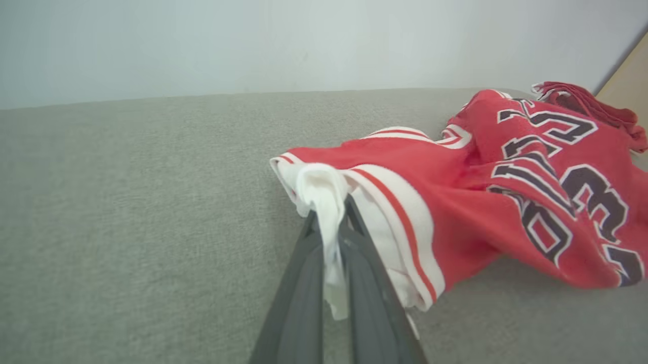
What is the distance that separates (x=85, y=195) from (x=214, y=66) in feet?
1.170

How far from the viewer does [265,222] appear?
0.161 m

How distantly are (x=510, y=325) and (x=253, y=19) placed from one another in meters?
0.515

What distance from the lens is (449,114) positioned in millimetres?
333

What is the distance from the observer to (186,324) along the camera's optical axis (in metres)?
0.116

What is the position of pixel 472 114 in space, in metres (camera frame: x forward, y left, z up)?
(0.217, -0.133, 0.070)

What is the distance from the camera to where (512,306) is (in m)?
0.150

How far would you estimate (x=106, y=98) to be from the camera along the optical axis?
0.398m

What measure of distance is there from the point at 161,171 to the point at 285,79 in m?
0.380

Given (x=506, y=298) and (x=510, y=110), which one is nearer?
(x=506, y=298)

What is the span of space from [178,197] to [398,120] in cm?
24.8

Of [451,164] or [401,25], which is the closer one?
[451,164]

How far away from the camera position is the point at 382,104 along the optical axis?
1.080 ft

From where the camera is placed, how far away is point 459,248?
0.398ft

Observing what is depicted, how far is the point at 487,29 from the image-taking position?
58.0cm

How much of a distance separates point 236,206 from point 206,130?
104mm

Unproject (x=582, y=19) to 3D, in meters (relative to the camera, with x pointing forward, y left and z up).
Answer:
(0.666, -0.774, 0.521)

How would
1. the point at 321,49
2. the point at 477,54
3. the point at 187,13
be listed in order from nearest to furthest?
the point at 187,13 → the point at 321,49 → the point at 477,54

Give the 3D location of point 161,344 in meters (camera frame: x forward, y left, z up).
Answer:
(0.109, 0.076, -0.072)

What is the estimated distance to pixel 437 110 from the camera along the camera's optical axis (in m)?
0.338

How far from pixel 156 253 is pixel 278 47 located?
17.18 inches

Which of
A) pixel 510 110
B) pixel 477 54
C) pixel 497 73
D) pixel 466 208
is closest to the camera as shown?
pixel 466 208

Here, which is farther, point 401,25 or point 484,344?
point 401,25
